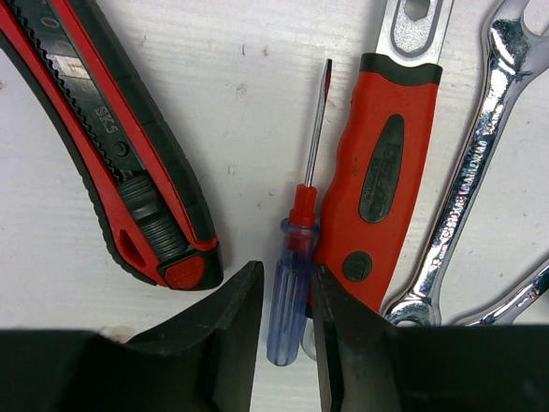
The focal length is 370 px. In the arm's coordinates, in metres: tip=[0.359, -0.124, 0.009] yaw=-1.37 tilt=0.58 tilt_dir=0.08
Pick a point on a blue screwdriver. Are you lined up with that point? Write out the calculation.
Blue screwdriver: pixel (300, 229)
Going straight down, the gripper lands at: (287, 269)
Gap right in the image ≈ 0.006 m
Gap up in the image ≈ 0.017 m
Image right, in the arm's axes = (cos(yaw), sin(yaw)) = (cos(-1.37), sin(-1.37)) = (0.199, -0.980)
Image up, in the arm's axes = (-sin(yaw), cos(yaw)) = (0.980, 0.199)
Move = gap right × image right + gap up × image up = 0.006 × (0.199, -0.980) + 0.017 × (0.980, 0.199) = (0.018, -0.002) m
Target = tip + move = (0.359, -0.124) + (0.018, -0.002) = (0.377, -0.126) m
Distance to move = √(0.018² + (-0.002)²) = 0.018 m
Lined up (within 0.02 m)? 0.018 < 0.02, so yes
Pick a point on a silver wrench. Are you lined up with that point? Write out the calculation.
Silver wrench: pixel (516, 53)
Going straight down, the gripper lands at: (287, 269)
Gap right in the image ≈ 0.087 m
Gap up in the image ≈ 0.082 m
Image right, in the arm's axes = (cos(yaw), sin(yaw)) = (cos(-1.37), sin(-1.37)) = (0.199, -0.980)
Image up, in the arm's axes = (-sin(yaw), cos(yaw)) = (0.980, 0.199)
Move = gap right × image right + gap up × image up = 0.087 × (0.199, -0.980) + 0.082 × (0.980, 0.199) = (0.098, -0.069) m
Target = tip + move = (0.359, -0.124) + (0.098, -0.069) = (0.457, -0.193) m
Distance to move = √(0.098² + (-0.069)²) = 0.120 m
Lined up (within 0.02 m)? 0.120 ≥ 0.02, so no
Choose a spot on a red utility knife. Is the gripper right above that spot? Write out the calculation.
Red utility knife: pixel (61, 42)
Going straight down, the gripper lands at: (287, 269)
Gap right in the image ≈ -0.072 m
Gap up in the image ≈ 0.083 m
Image right, in the arm's axes = (cos(yaw), sin(yaw)) = (cos(-1.37), sin(-1.37)) = (0.199, -0.980)
Image up, in the arm's axes = (-sin(yaw), cos(yaw)) = (0.980, 0.199)
Move = gap right × image right + gap up × image up = -0.072 × (0.199, -0.980) + 0.083 × (0.980, 0.199) = (0.067, 0.087) m
Target = tip + move = (0.359, -0.124) + (0.067, 0.087) = (0.426, -0.037) m
Distance to move = √(0.067² + 0.087²) = 0.110 m
Lined up (within 0.02 m)? 0.110 ≥ 0.02, so no
